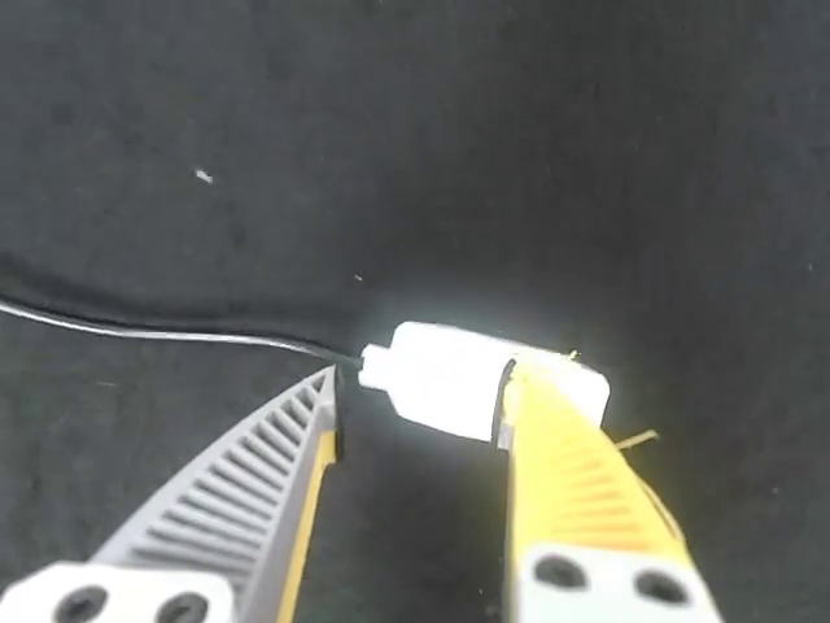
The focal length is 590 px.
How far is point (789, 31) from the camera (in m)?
0.173
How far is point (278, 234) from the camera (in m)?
0.154
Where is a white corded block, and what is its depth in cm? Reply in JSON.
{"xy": [438, 373], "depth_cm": 14.0}
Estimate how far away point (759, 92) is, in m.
0.172
